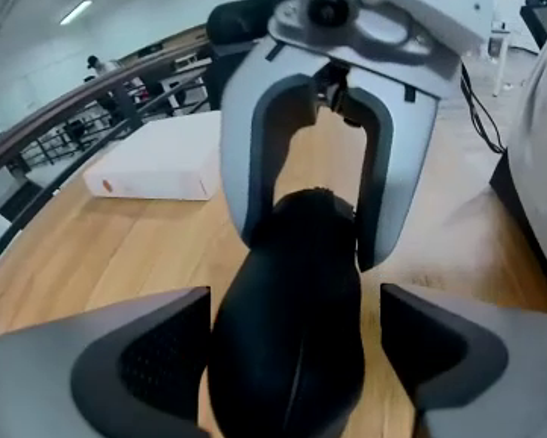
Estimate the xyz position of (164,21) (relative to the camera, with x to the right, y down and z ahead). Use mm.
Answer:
(-2372, -3850, 3447)

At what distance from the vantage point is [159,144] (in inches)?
16.17

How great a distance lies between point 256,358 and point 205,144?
34.5 centimetres

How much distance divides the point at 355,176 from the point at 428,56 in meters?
0.24

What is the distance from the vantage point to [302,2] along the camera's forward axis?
7.1 cm

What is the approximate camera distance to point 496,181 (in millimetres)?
217

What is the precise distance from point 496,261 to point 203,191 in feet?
1.23

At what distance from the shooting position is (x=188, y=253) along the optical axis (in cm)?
28.7

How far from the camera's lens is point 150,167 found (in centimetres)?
34.8

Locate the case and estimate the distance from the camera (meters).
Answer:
[290,337], 0.085 meters

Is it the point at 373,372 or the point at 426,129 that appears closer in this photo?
the point at 426,129

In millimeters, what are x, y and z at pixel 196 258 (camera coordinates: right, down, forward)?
(-94, 49, 280)

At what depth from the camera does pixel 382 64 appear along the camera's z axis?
0.279ft

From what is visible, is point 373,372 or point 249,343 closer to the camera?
point 249,343

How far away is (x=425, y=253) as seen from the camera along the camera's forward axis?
0.677 feet

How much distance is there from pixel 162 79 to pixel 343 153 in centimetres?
263.1

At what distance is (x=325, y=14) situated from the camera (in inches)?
2.86

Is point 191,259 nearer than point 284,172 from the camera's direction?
Yes
